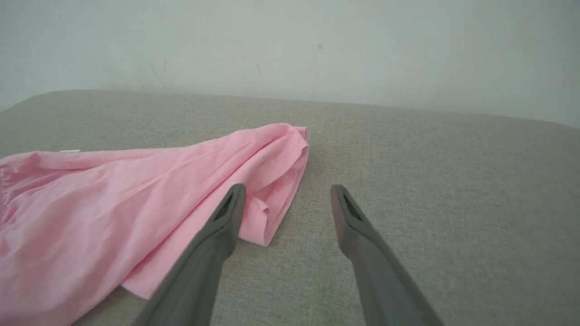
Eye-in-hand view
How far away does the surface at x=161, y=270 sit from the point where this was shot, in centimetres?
14.6 cm
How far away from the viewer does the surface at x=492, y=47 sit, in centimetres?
33.9 cm
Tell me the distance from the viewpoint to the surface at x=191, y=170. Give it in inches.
7.0 in
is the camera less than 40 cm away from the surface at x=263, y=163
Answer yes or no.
yes
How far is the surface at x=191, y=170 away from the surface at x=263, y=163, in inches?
2.3 in
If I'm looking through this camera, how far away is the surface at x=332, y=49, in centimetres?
40.4 cm
